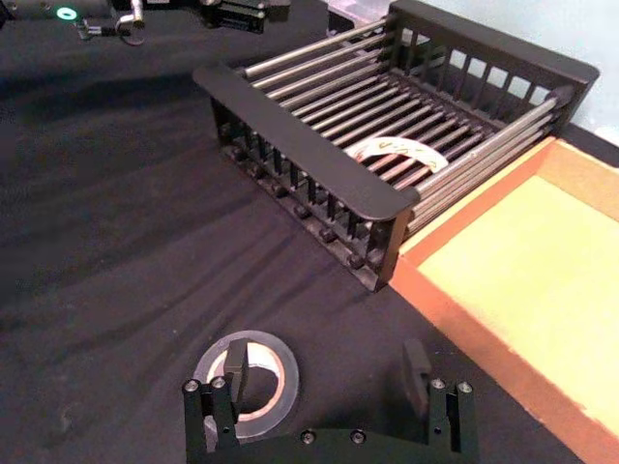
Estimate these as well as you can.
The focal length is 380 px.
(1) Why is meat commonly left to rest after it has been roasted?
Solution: Resting allows the juices to redistribute, so that the meat stays moist when it is carved.
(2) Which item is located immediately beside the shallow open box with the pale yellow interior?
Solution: A black rack with metal bars is next to the box.
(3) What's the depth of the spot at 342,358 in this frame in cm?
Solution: 24.3
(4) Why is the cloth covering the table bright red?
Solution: The cloth covering the table is not red; it is black.
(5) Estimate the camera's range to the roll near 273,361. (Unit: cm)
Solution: 22.6
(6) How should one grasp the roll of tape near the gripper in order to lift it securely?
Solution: Grip it gently by its ring wall.
